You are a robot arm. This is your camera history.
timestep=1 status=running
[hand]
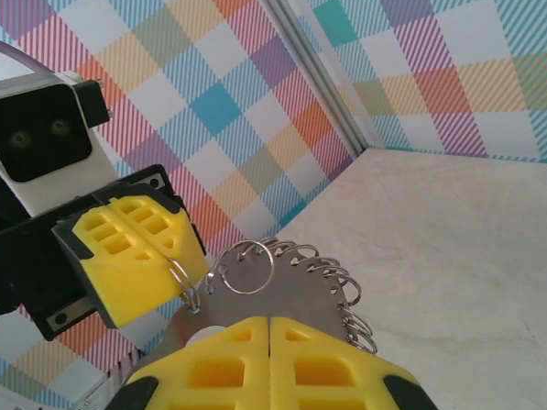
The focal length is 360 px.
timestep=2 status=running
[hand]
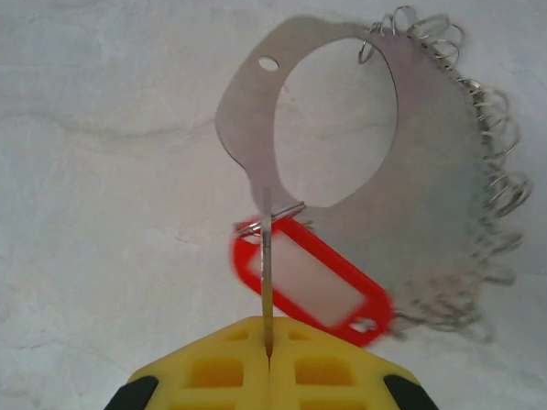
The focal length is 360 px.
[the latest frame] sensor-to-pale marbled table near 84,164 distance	254 mm.
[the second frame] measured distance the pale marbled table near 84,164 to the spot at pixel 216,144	102 mm.
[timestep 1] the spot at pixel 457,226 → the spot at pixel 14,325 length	822 mm.
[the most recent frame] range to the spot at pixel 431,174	186 mm.
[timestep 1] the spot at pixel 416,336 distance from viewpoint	450 mm.
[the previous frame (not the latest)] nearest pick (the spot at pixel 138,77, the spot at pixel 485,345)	The spot at pixel 485,345.
